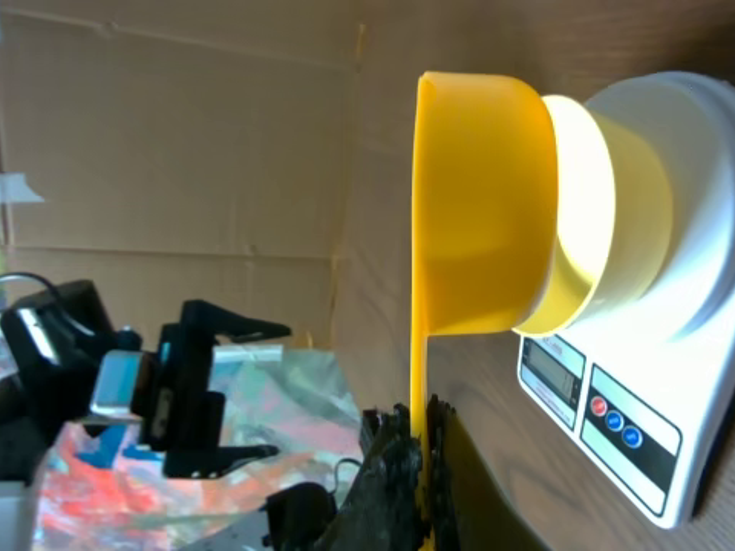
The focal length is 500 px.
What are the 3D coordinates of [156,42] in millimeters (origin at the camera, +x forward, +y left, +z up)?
(880, 361, 403)

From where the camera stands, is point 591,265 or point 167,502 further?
point 167,502

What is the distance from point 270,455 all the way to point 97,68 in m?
0.79

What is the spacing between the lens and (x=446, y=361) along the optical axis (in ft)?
1.75

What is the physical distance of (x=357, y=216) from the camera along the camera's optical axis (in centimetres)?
91.9

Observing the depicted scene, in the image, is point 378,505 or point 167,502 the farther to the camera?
point 167,502

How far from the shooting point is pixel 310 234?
1.05 metres

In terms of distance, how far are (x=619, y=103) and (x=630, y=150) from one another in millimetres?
58

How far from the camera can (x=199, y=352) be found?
1.405 feet

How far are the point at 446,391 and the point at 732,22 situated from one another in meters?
0.41

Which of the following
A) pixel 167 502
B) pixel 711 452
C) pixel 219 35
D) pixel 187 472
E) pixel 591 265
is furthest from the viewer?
pixel 167 502

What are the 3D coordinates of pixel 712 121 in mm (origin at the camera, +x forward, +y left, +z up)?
(198, -147, 66)

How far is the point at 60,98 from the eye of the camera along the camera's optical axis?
0.88 metres

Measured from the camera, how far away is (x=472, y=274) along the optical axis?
0.10m

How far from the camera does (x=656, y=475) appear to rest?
0.24 m

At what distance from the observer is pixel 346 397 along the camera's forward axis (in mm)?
1205

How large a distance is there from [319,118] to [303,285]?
0.35m

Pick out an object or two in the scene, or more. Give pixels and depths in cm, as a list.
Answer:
- scoop (481, 207): 9.8 cm
